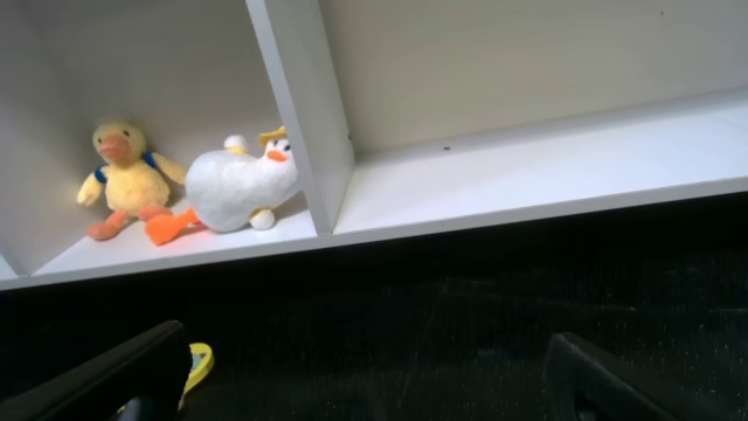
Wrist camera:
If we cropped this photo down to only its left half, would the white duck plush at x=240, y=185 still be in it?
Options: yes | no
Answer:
yes
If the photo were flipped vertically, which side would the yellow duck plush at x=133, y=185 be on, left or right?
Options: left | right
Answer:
left
